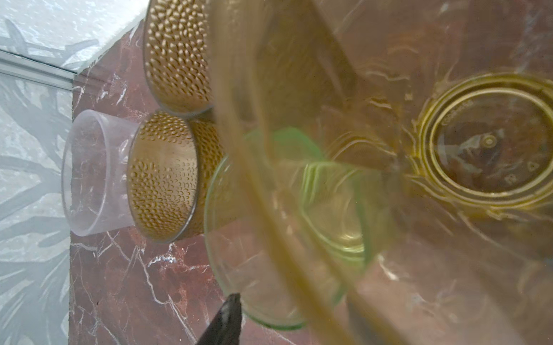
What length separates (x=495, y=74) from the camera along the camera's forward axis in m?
0.116

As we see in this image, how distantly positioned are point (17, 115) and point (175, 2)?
1.771 feet

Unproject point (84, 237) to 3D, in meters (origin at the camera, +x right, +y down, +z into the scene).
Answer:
(-0.302, 0.096, 0.398)

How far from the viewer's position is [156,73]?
0.117 meters

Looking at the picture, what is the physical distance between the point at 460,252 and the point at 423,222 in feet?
0.070

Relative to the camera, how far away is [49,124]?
49.0cm

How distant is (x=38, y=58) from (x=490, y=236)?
2.207ft

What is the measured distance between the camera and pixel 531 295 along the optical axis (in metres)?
0.107

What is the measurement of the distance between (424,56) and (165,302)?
1.030 ft

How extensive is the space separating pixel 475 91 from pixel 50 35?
1.871ft

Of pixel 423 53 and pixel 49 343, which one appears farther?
pixel 49 343

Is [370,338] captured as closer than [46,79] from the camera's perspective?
Yes

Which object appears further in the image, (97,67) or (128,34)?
(97,67)

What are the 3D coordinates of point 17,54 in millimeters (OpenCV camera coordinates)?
(-451, -194, 440)

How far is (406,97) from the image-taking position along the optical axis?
139 mm

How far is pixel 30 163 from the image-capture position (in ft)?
1.523

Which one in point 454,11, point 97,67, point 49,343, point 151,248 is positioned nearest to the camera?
point 454,11

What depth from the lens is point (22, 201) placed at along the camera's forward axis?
45.3 cm

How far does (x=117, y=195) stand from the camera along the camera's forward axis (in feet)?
0.535

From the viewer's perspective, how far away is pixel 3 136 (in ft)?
1.446

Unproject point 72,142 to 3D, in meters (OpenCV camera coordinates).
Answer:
(-0.161, -0.023, 0.199)

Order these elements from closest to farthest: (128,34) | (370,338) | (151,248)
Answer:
(370,338) < (151,248) < (128,34)

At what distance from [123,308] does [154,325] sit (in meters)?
0.071
